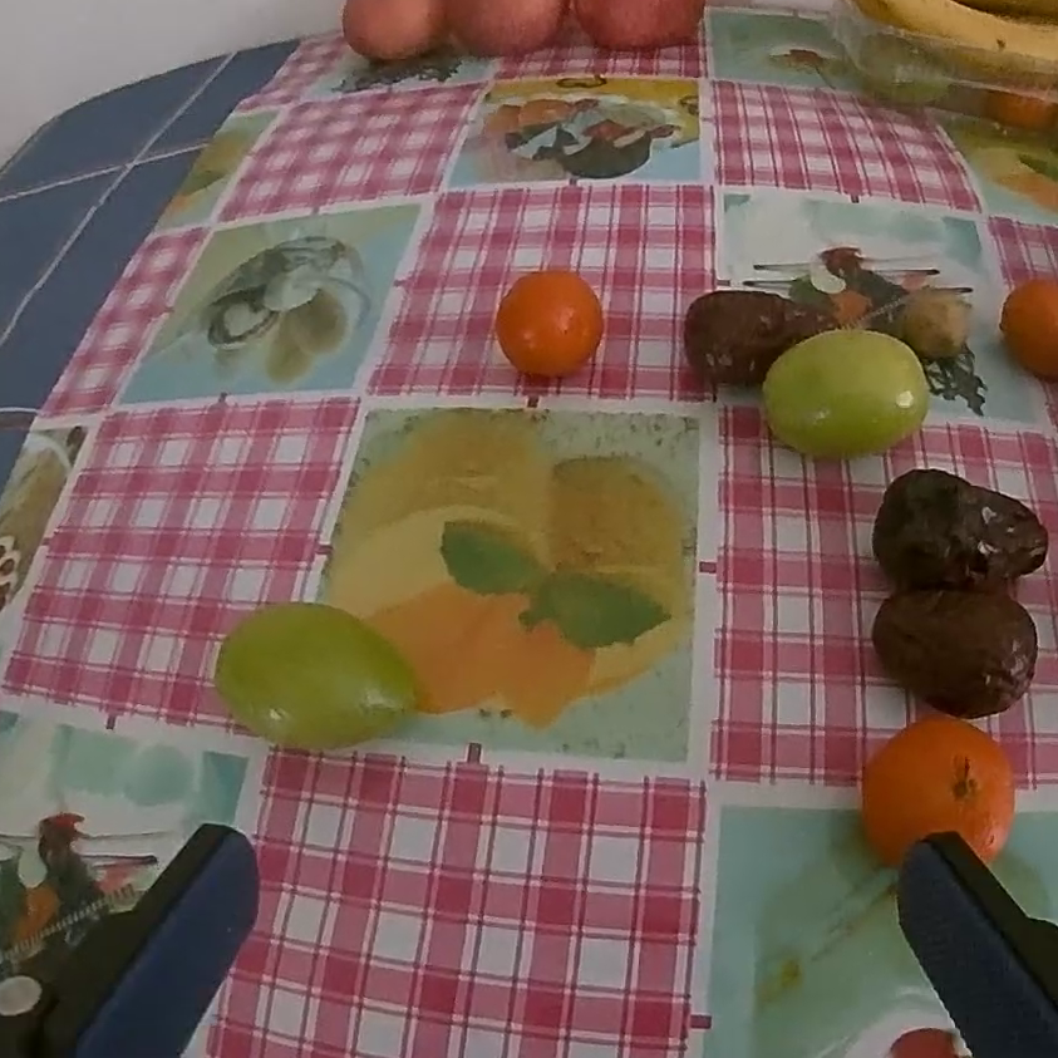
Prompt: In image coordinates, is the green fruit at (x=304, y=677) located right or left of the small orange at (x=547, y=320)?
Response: Left

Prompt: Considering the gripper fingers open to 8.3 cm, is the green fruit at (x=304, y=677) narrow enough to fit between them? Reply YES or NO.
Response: YES

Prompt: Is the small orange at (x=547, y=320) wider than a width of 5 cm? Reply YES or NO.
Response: NO

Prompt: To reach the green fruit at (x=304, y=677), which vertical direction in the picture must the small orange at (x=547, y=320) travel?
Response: Down

